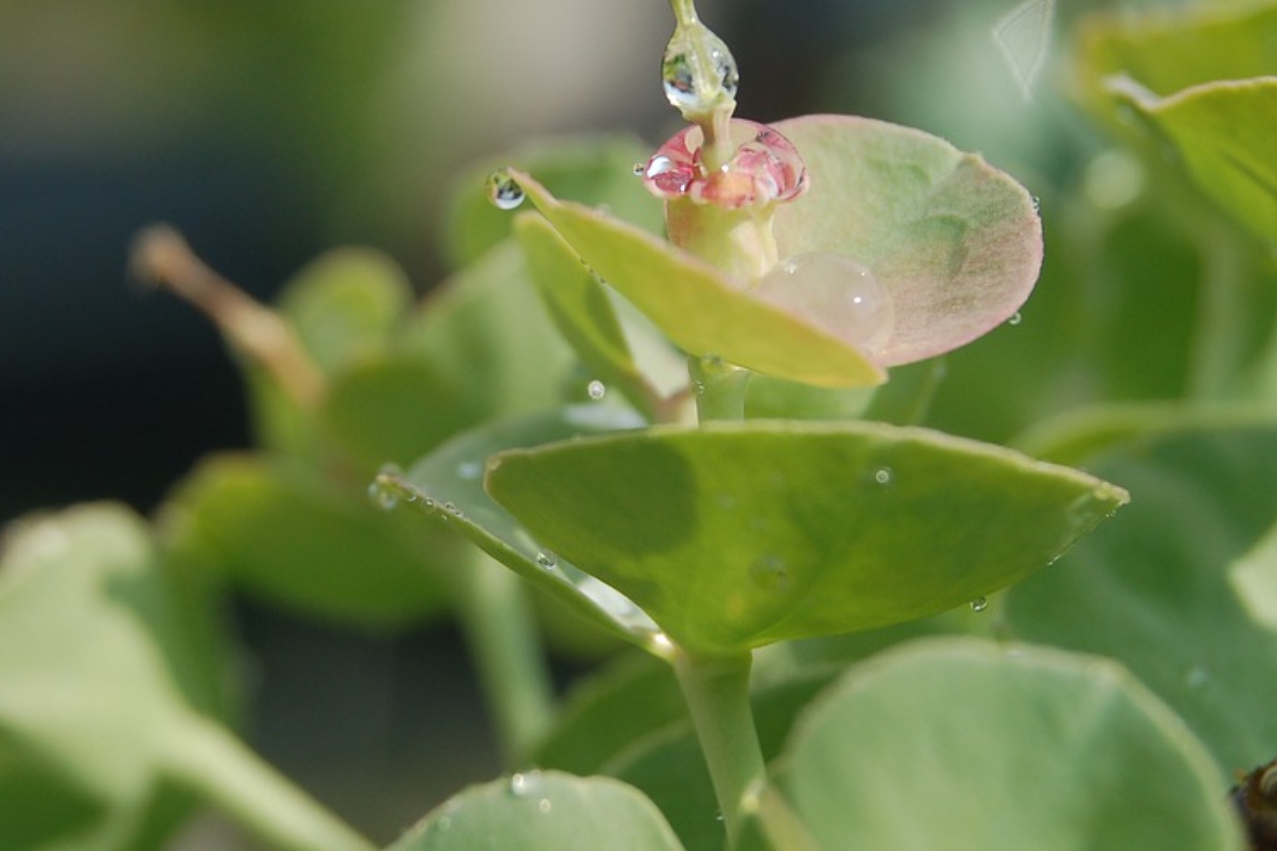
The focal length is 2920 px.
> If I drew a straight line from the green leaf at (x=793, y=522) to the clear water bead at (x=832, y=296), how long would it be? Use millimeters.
6 mm
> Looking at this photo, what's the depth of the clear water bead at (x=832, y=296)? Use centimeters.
6.6 cm
